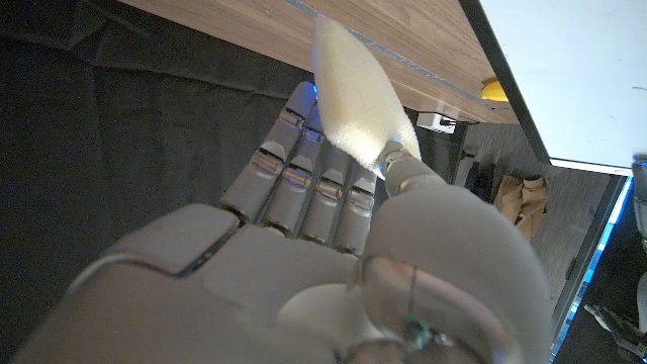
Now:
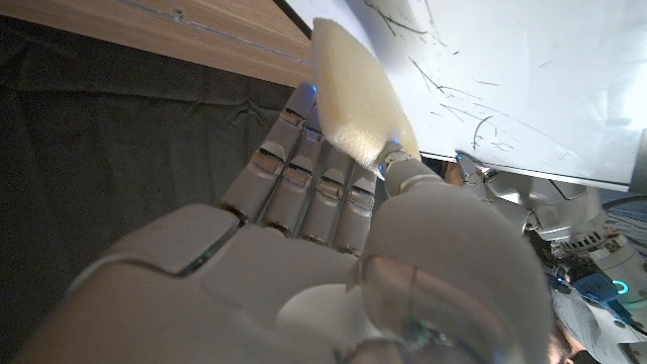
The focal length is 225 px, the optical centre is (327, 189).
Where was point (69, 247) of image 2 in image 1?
[118, 223]
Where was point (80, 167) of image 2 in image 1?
[138, 145]
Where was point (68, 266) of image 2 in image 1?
[115, 242]
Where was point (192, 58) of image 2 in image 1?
[255, 44]
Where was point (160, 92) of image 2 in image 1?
[219, 78]
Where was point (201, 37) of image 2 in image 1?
[272, 13]
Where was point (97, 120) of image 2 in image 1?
[159, 101]
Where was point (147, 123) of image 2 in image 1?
[203, 109]
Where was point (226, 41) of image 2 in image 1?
[298, 18]
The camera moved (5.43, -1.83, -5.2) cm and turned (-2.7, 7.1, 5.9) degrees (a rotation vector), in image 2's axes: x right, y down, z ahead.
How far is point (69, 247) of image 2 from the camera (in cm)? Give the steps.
Same point in image 1: (118, 223)
Lens distortion: small
Corrected for the turn = (118, 223) rotated by (2.7, -7.1, -5.9) degrees = (66, 242)
Parallax in y = 242 − 247 = -5 px, too small to triangulate
Depth ≈ 47.4 cm
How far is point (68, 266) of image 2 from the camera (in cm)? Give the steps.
Same point in image 1: (115, 242)
Lens distortion: small
Corrected for the turn = (115, 242) rotated by (2.7, -7.1, -5.9) degrees = (66, 263)
Parallax in y = 263 − 266 = -3 px, too small to triangulate
Depth ≈ 48.1 cm
